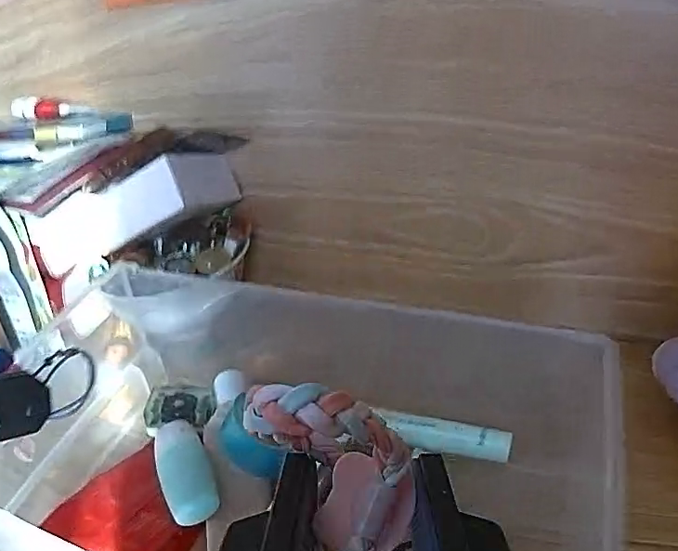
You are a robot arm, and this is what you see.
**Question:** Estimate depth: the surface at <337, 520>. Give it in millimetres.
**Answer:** About 113mm

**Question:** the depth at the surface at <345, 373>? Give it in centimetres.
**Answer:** About 28.1cm

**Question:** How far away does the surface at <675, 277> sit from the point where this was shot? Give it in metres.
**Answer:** About 0.307m

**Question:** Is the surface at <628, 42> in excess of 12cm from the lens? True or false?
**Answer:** True

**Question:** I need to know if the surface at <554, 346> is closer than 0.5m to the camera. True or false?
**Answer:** True

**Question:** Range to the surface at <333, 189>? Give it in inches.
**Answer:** About 14.3in

